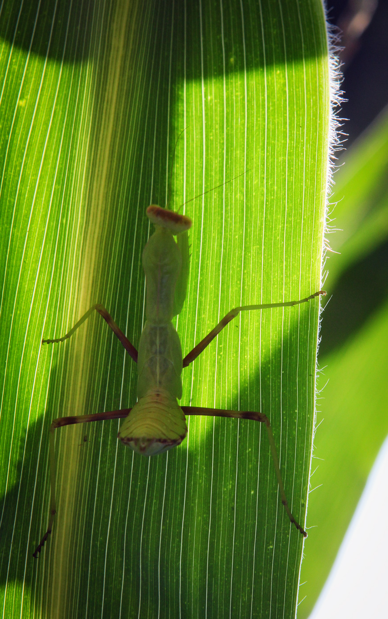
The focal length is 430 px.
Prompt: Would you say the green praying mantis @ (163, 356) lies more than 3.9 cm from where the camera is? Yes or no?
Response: yes

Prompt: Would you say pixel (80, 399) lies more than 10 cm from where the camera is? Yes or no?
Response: no

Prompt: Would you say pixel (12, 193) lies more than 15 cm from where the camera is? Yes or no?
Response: no

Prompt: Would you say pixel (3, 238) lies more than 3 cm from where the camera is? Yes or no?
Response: yes

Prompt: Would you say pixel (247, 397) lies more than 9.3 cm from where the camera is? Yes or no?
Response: no

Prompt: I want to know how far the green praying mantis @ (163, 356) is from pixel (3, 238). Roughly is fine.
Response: ~0.03 m

